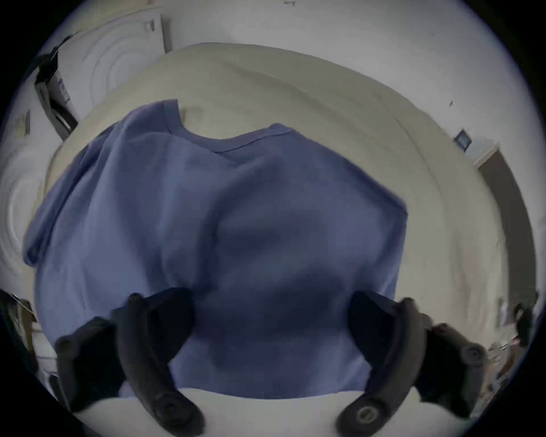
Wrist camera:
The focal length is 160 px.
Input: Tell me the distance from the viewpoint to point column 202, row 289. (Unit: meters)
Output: Maybe 0.091 m.
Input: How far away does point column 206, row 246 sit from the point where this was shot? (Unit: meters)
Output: Roughly 0.097 m.
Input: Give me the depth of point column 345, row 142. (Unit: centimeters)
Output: I'd estimate 15.2 cm.
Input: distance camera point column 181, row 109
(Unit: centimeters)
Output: Its depth is about 14.7 cm.
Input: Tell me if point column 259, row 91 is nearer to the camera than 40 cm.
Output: Yep
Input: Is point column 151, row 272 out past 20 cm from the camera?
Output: Nope
